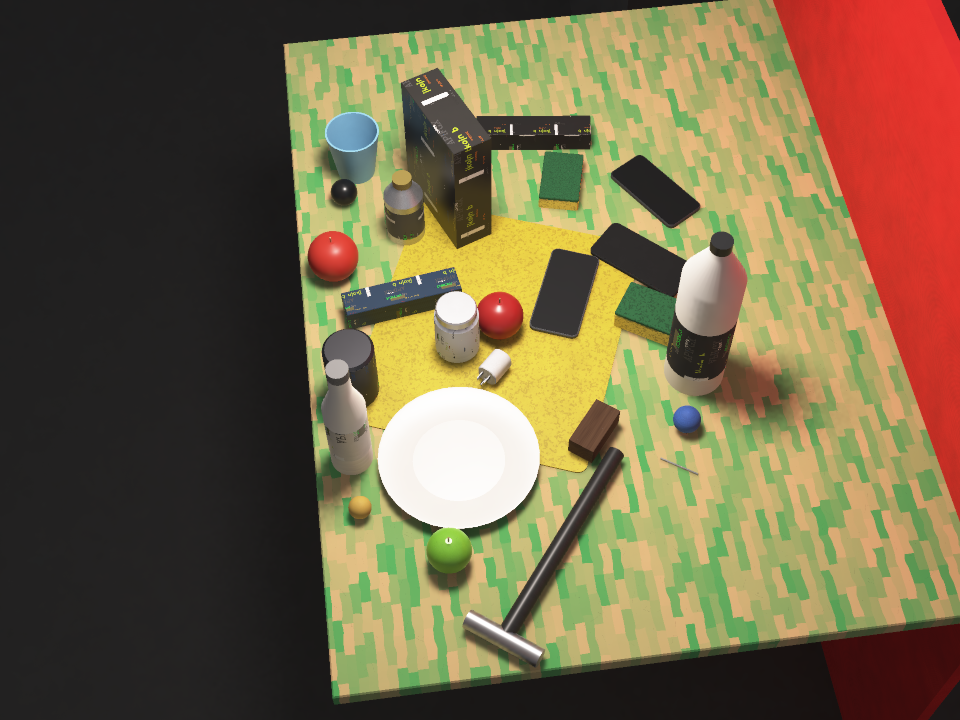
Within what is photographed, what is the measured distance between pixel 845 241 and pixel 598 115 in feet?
1.525

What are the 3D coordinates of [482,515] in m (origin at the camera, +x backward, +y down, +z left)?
(-1.898, 0.214, -0.003)

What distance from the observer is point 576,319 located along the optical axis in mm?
2084

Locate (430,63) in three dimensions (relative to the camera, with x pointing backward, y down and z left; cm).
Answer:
(-239.7, -51.6, 8.6)

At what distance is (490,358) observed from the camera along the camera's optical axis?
2.015 metres

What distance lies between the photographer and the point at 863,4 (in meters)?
2.042

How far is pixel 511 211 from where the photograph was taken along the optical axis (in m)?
2.214

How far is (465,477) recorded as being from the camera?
194.2 centimetres

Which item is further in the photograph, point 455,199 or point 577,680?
point 577,680

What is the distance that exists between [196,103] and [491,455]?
1803mm

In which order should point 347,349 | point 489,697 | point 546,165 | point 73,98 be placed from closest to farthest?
point 347,349 < point 546,165 < point 489,697 < point 73,98

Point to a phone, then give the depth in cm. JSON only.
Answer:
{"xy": [639, 259], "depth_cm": 214.5}

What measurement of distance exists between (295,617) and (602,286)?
98.6 cm

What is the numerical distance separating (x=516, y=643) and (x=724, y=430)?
0.453m

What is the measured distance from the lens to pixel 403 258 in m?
2.160

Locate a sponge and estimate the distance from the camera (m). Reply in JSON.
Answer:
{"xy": [646, 313], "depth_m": 2.055}

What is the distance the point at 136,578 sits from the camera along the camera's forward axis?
2.721 m

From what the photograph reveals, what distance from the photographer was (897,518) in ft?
6.260

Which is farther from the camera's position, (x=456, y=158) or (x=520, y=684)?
(x=520, y=684)
